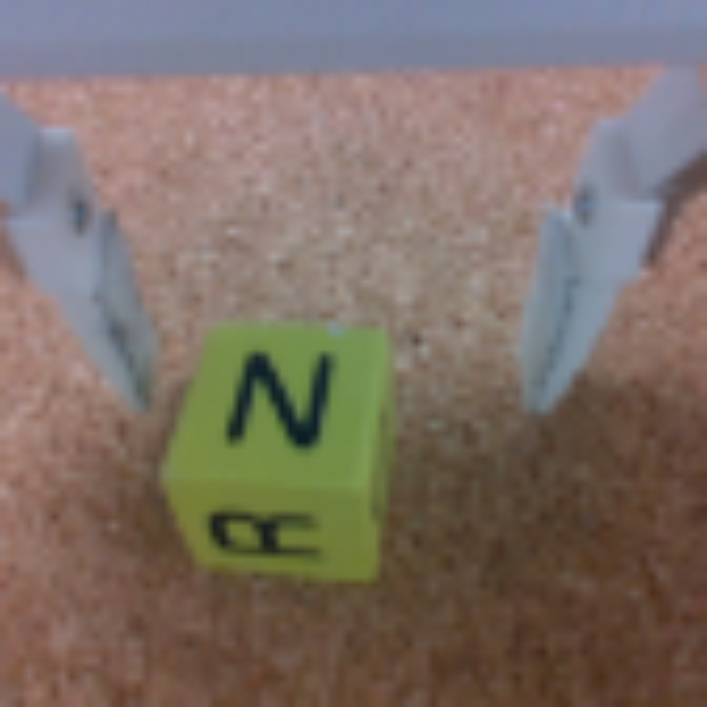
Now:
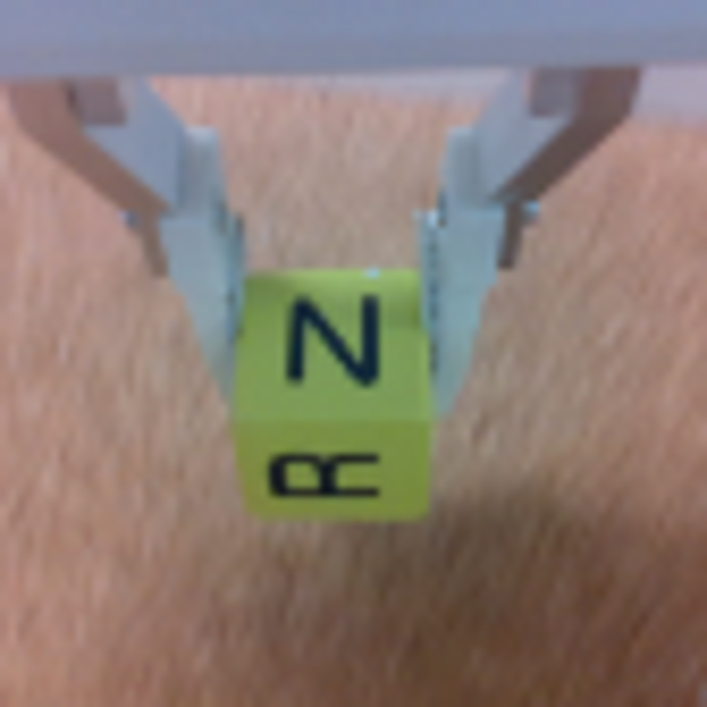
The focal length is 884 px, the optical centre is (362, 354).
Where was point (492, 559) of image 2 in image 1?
[579, 478]
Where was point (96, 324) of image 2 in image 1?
[132, 212]
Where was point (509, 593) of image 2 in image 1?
[599, 516]
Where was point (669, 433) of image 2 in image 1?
out of view
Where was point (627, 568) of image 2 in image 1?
out of view
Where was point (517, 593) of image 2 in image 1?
[609, 516]
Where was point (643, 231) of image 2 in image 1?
out of view
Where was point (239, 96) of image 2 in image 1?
out of view
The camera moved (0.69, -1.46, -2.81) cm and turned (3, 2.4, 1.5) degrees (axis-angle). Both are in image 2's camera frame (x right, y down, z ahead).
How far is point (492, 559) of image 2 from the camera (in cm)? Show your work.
Match in image 1: (579, 478)
Lens distortion: small
Corrected for the turn = (579, 478) rotated by (-3, -2.4, -1.5) degrees = (546, 519)
Parallax in x = 546 - 492 = 54 px
Pixels from centre = 546 - 362 = 184 px
Depth = (focal length * move right - pixels from centre * move ahead) / parallax = (884 * 0.69 - 184 * (-2.81)) / 54 = (609.96 - (-517.04)) / 54 = 1127 / 54 = 20.9 cm
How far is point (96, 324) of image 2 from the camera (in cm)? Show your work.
Match in image 1: (132, 212)
Lens distortion: small
Corrected for the turn = (132, 212) rotated by (-3, -2.4, -1.5) degrees = (91, 264)
Parallax in y = 264 - 324 = -60 px
Pixels from centre = 264 - 354 = -90 px
Depth = (focal length * move down - pixels from centre * move ahead) / parallax = (884 * (-1.46) - (-90) * (-2.81)) / (-60) = (-1290.64 - 252.9) / (-60) = -1543.54 / (-60) = 25.7 cm
